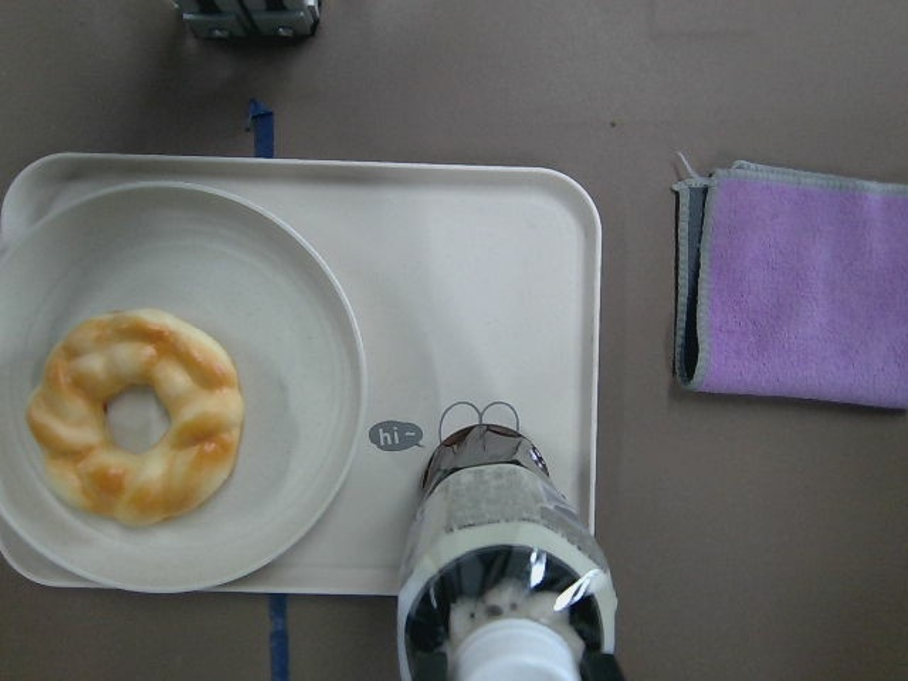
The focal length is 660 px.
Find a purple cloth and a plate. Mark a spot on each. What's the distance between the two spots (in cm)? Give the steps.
Purple cloth: at (799, 298), depth ≈ 33.9 cm
Plate: at (185, 248), depth ≈ 33.6 cm
Difference in the image plane ≈ 31.8 cm
Depth difference = 33.9 − 33.6 = 0.3 cm
Total distance = √(difference in the image plane² + depth difference²) = √(31.8² + 0.3²) = 31.8 cm
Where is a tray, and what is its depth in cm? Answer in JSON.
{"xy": [464, 266], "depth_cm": 34.7}
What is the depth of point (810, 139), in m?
0.35
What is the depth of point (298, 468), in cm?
33.9
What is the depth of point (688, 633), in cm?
35.1
